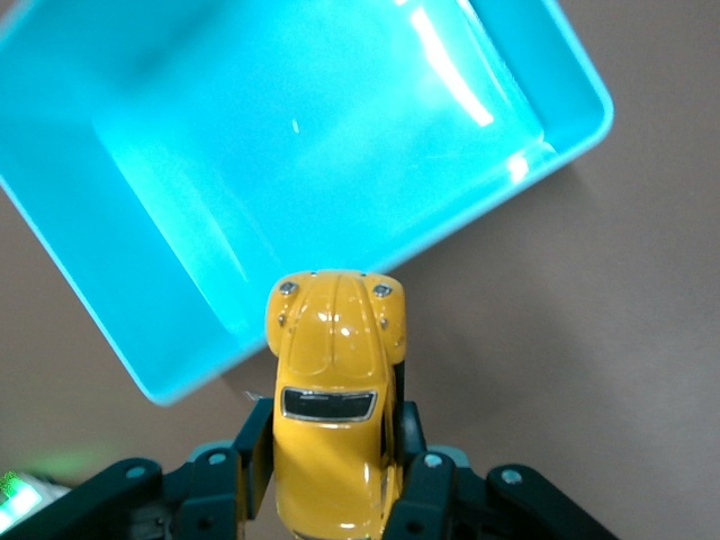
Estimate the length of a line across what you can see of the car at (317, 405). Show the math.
True size ≈ 4.2 cm
Endpoints: (273, 405), (397, 405)
Size in the image = 397 - 273 = 124 px
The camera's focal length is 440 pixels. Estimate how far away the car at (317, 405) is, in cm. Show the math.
Depth = focal length · true size / size in the image = 440 · 4.2 / 124 = 14.9 cm
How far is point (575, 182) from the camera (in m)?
0.30
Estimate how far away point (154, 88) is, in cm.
35.5
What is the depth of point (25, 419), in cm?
46.6
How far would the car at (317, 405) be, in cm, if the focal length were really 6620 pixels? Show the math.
Depth = focal length · true size / size in the image = 6620 · 4.2 / 124 = 224.2 cm
